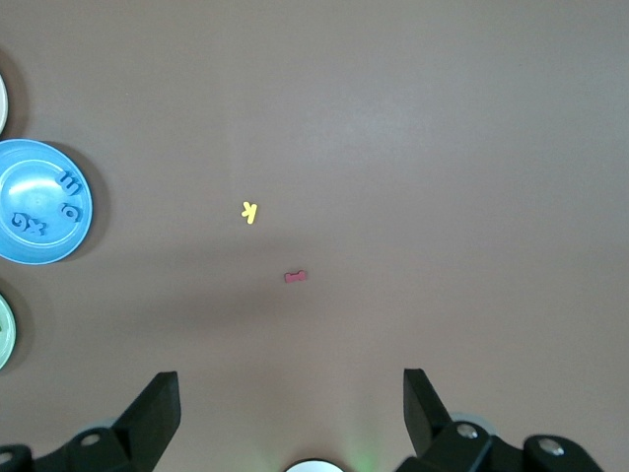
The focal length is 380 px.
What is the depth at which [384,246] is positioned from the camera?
647 millimetres

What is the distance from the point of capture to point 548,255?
65.5 cm

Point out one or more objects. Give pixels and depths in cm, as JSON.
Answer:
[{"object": "blue plate", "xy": [43, 256], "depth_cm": 61.8}]

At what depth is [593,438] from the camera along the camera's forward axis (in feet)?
2.348

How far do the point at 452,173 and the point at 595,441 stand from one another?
1.940ft

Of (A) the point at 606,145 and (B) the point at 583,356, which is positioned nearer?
(A) the point at 606,145

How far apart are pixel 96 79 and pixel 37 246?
0.288m

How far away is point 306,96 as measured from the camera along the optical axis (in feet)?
1.984

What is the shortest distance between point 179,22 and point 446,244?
1.822 ft

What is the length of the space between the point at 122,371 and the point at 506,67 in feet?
2.720

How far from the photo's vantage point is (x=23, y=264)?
642 mm

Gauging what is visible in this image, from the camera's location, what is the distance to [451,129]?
617mm

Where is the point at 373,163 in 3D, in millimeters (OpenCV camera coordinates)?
(96, -119, 624)

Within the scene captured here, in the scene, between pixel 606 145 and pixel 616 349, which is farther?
pixel 616 349

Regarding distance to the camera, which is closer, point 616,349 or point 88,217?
point 88,217

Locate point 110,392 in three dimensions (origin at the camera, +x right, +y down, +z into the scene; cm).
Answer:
(-36.7, 28.3, 68.2)

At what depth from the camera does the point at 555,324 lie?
0.677 meters

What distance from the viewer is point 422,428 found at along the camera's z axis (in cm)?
12.0
